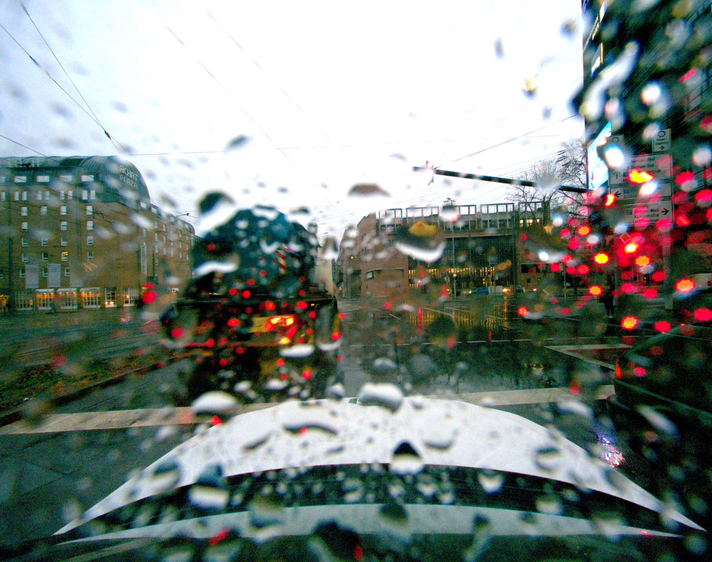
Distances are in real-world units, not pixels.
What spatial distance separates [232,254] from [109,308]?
214ft

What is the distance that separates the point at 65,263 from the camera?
180 feet

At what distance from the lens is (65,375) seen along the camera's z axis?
5969mm

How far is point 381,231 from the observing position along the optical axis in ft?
224

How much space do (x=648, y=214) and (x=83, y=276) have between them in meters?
75.1

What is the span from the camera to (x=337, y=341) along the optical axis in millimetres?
8683

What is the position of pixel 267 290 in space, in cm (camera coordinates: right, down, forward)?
(-192, 20, 638)

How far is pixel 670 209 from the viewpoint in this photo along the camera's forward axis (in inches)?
439

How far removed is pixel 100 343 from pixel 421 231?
61.5 m

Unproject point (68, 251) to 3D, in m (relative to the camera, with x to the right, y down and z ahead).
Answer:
(-51.87, -5.11, 54.83)

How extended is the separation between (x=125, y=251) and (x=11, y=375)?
62561 mm

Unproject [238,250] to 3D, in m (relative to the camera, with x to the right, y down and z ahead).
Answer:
(-2.45, -0.63, 6.18)

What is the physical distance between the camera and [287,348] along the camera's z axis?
5.49m

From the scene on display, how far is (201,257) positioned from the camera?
6291 millimetres

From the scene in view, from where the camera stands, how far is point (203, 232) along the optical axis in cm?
619

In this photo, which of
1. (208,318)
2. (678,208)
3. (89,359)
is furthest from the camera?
(678,208)

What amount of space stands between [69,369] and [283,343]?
5.00 metres

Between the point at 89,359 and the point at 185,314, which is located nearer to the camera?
the point at 185,314

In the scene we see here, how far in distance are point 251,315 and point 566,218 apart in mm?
14166

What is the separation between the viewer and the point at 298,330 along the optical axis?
5683 mm

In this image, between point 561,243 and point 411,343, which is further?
point 561,243

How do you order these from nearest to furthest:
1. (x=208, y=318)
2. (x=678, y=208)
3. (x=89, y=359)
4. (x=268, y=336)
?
(x=268, y=336), (x=208, y=318), (x=89, y=359), (x=678, y=208)

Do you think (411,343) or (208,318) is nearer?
(208,318)
